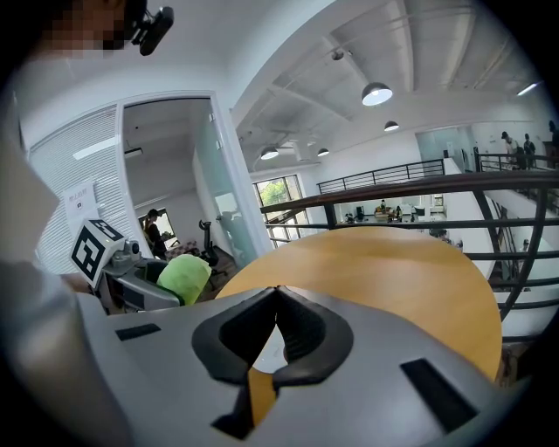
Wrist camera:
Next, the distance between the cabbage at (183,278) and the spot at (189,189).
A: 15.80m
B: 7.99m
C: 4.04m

C

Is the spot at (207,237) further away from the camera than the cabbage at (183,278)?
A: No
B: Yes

B

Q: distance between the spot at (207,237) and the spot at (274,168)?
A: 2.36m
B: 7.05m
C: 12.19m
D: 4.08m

D

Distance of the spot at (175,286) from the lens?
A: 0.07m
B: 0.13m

B

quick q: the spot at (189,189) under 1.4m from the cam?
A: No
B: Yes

A

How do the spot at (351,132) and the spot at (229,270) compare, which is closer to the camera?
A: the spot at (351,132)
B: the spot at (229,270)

B

